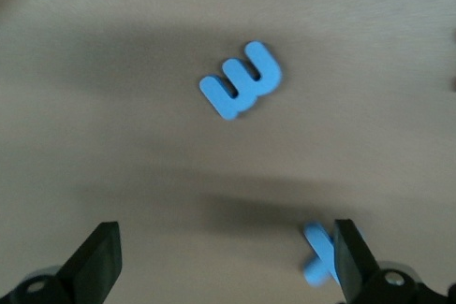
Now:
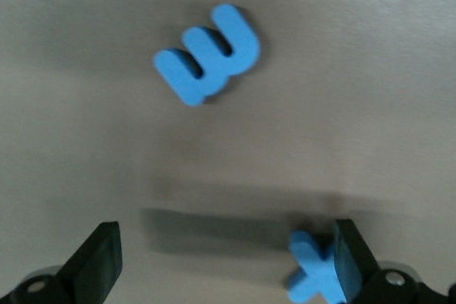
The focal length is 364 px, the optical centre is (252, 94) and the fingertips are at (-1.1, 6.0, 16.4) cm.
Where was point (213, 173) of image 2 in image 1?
[242, 174]
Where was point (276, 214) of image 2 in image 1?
[294, 208]
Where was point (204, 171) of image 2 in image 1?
[234, 172]
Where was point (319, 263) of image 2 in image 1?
[330, 250]
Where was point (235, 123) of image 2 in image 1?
[261, 133]
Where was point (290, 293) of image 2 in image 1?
[307, 274]
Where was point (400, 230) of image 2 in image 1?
[395, 222]
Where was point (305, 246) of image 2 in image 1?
[318, 234]
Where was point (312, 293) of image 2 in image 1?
[325, 275]
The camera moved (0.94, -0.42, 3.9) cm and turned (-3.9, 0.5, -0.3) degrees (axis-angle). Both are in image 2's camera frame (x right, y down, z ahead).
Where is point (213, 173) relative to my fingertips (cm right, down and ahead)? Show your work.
In image 1: (242, 174)
Lens distortion: small
Corrected for the turn = (242, 174) rotated by (3.9, -0.5, 0.3) degrees = (239, 148)
Parallax in x = 239 - 213 = 26 px
Pixels from centre = 239 - 252 = -13 px
Depth = (focal length · move right - pixels from centre · move ahead) / parallax = (364 · 0.94 - (-13) · 3.9) / 26 = (342.16 - (-50.7)) / 26 = 392.86 / 26 = 15.1 cm
Right of the camera = (x - centre x) · depth / focal length = (213 - 252) · 15.1 / 364 = -1.6 cm
Down from the camera = (y - centre y) · depth / focal length = (173 - 94) · 15.1 / 364 = 3.3 cm
From the fingertips = (right, down, depth) - fingertips = (-1.6, 3.3, 15.1) - (-1.1, 6.0, 16.4) = (-0.5, -2.7, -1.3) cm
Between the fingers? no
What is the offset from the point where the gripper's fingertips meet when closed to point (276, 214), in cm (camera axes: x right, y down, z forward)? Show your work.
In image 1: (294, 208)
Lens distortion: small
Corrected for the turn = (294, 208) rotated by (3.9, -0.5, 0.3) degrees = (290, 181)
Parallax in y = 181 - 214 = -33 px
Pixels from centre = 181 - 94 = 87 px
Depth = (focal length · move down - pixels from centre · move ahead) / parallax = (364 · (-0.42) - 87 · 3.9) / (-33) = (-152.88 - 339.3) / (-33) = -492.18 / (-33) = 14.9 cm
Right of the camera = (x - centre x) · depth / focal length = (276 - 252) · 14.9 / 364 = 1.0 cm
Down from the camera = (y - centre y) · depth / focal length = (214 - 94) · 14.9 / 364 = 4.9 cm
From the fingertips = (right, down, depth) - fingertips = (1.0, 4.9, 14.9) - (-1.1, 6.0, 16.4) = (2.1, -1.1, -1.5) cm
Between the fingers? maybe
